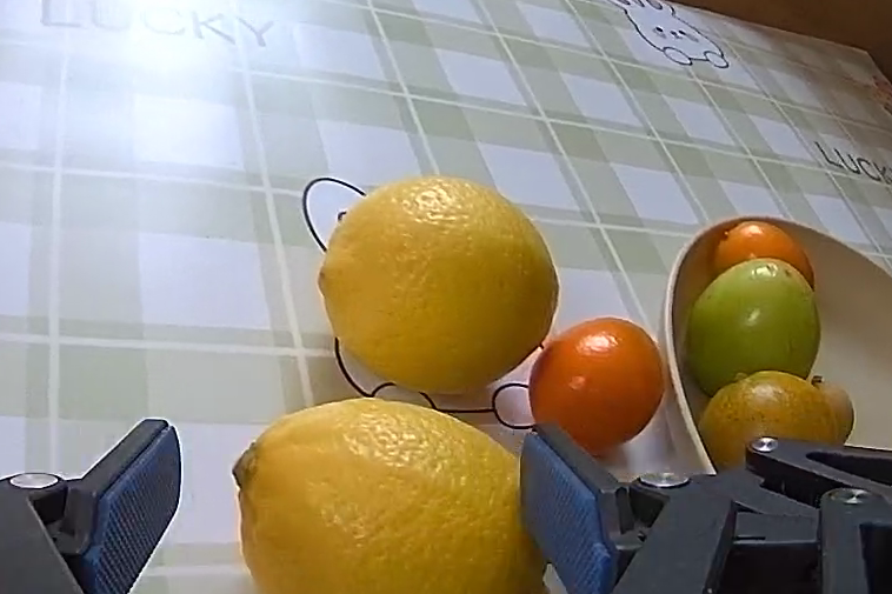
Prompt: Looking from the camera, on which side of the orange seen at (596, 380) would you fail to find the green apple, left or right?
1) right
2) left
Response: 2

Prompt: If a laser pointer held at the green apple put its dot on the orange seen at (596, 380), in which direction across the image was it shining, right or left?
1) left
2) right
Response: 1

